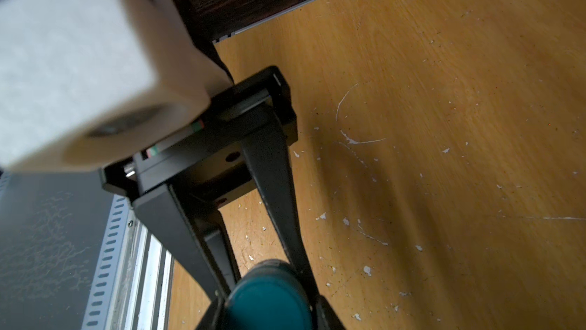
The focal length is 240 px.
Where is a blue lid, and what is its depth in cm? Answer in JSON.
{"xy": [268, 318], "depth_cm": 8.5}
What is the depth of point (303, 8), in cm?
45.6
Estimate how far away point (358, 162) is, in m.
0.285
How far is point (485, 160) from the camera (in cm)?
24.1
